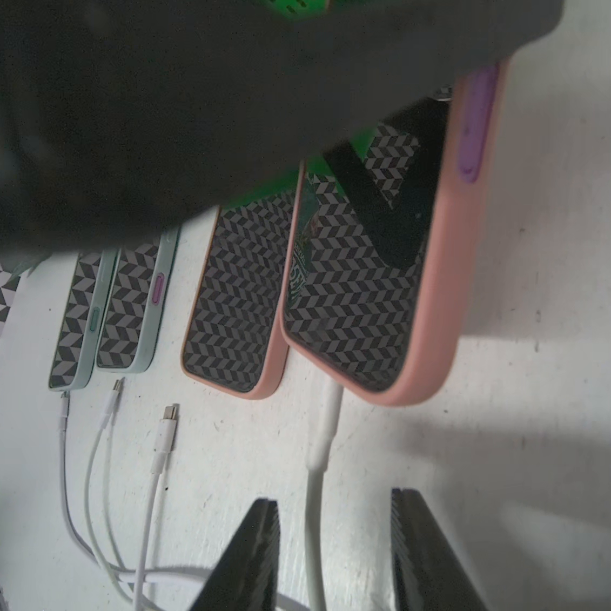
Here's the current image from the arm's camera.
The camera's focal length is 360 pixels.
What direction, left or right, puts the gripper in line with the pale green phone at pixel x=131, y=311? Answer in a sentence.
For alignment with the pale green phone at pixel x=131, y=311, the direction of travel is left.
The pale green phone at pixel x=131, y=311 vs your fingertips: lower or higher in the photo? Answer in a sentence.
The pale green phone at pixel x=131, y=311 is higher in the photo.
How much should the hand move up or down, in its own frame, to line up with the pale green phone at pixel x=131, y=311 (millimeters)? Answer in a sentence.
The TCP, moving up or down in the tool frame to center on the pale green phone at pixel x=131, y=311, needs to go 31 mm down.
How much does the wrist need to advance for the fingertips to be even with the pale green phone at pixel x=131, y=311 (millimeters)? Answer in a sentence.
The gripper's remaining advance to be level with the pale green phone at pixel x=131, y=311 is 154 mm.
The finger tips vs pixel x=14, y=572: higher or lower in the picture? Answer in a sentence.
The finger tips are higher in the picture.
